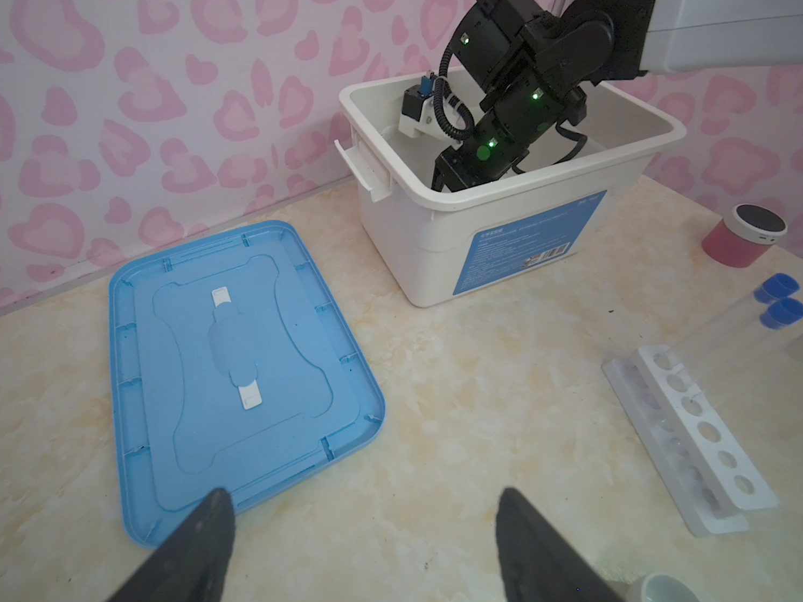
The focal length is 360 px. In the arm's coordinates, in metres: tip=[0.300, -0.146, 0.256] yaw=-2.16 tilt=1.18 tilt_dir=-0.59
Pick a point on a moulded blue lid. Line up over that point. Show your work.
Moulded blue lid: pixel (247, 395)
Where the gripper would land: (353, 597)
Error right in the picture ≈ -0.112 m
Error up in the picture ≈ 0.156 m
Picture right, in the arm's axes = (cos(yaw), sin(yaw)) = (cos(-2.16), sin(-2.16)) = (-0.556, -0.831)
Picture up, in the arm's axes = (-sin(yaw), cos(yaw)) = (0.831, -0.556)
Move = error right · picture right + error up · picture up = -0.112 · (-0.556, -0.831) + 0.156 · (0.831, -0.556) = (0.192, 0.006) m
New position = tip + move = (0.300, -0.146) + (0.192, 0.006) = (0.492, -0.140) m
Length of the move = √(0.192² + 0.006²) = 0.192 m
Lined up before the move (within 0.02 m)? 0.192 ≥ 0.02, so no
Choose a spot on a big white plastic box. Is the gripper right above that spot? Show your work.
Big white plastic box: pixel (423, 225)
Where the gripper would land: (353, 597)
Error right in the picture ≈ 0.065 m
Error up in the picture ≈ 0.254 m
Picture right, in the arm's axes = (cos(yaw), sin(yaw)) = (cos(-2.16), sin(-2.16)) = (-0.556, -0.831)
Picture up, in the arm's axes = (-sin(yaw), cos(yaw)) = (0.831, -0.556)
Move = error right · picture right + error up · picture up = 0.065 · (-0.556, -0.831) + 0.254 · (0.831, -0.556) = (0.175, -0.195) m
New position = tip + move = (0.300, -0.146) + (0.175, -0.195) = (0.475, -0.341) m
Length of the move = √(0.175² + (-0.195)²) = 0.262 m
Lined up (within 0.02 m)? 0.262 ≥ 0.02, so no
